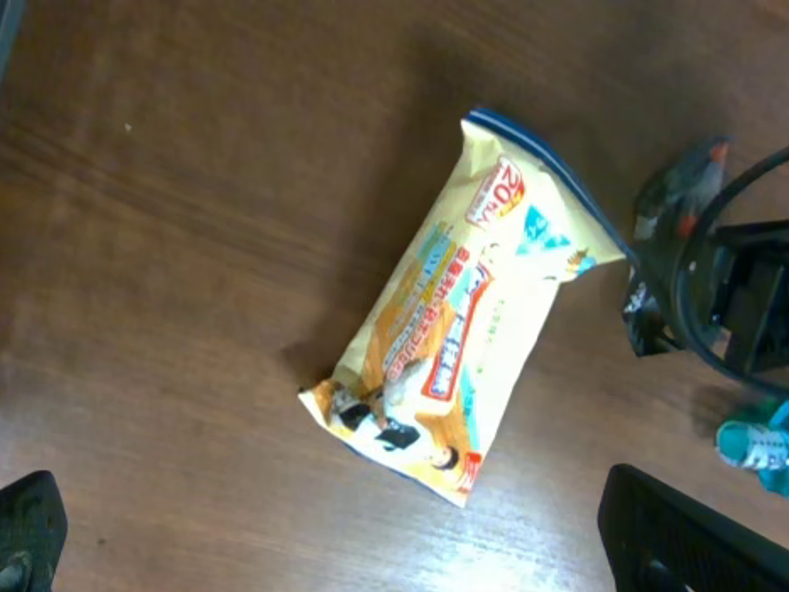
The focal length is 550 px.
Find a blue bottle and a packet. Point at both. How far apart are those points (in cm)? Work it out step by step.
Blue bottle: pixel (783, 445), depth: about 37.3 cm
Packet: pixel (512, 235), depth: about 30.8 cm
Difference in the image plane: about 24.8 cm
Depth difference = 37.3 - 30.8 = 6.5 cm
Straight-line distance = sqrt(difference in the image plane^2 + depth difference^2) = sqrt(24.8^2 + 6.5^2) = 25.6 cm
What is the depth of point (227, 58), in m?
0.307
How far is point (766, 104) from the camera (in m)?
0.366
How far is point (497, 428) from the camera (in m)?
0.371
